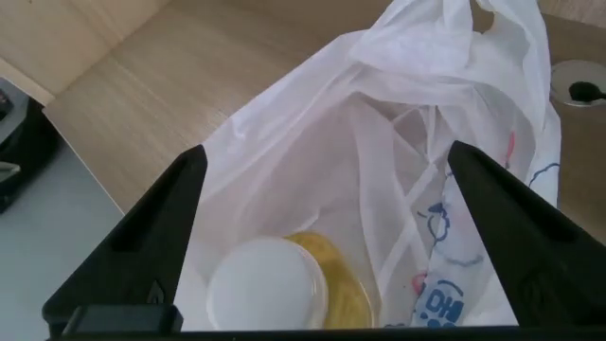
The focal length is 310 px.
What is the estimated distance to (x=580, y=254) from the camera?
2.73 inches

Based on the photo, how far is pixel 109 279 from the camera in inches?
2.65

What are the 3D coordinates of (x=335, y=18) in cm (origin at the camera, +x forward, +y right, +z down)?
(41.6, 4.6, -20.1)

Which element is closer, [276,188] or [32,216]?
[276,188]

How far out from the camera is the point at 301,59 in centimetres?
38.8

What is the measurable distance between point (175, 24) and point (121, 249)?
0.51m

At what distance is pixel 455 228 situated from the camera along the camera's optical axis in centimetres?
24.1

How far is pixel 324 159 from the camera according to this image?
291 millimetres

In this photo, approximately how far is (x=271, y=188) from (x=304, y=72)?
101 millimetres

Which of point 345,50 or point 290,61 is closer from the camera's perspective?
point 345,50

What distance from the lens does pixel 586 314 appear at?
0.201 ft

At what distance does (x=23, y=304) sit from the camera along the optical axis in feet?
3.62

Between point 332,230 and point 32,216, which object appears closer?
point 332,230

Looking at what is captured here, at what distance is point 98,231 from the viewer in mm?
1205

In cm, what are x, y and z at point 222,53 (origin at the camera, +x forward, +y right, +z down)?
(42.9, -10.9, -15.9)

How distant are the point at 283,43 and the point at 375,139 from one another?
208 mm

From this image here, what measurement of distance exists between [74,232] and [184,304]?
1257mm

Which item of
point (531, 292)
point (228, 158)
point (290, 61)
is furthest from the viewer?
point (290, 61)

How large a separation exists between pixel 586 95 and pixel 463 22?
16.9cm

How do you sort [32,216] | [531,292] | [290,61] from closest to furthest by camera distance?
[531,292] < [290,61] < [32,216]

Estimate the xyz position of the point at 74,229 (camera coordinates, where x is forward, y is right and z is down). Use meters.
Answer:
(1.228, -0.909, 0.247)

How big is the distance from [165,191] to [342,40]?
0.696 ft

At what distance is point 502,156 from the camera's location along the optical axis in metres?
0.23
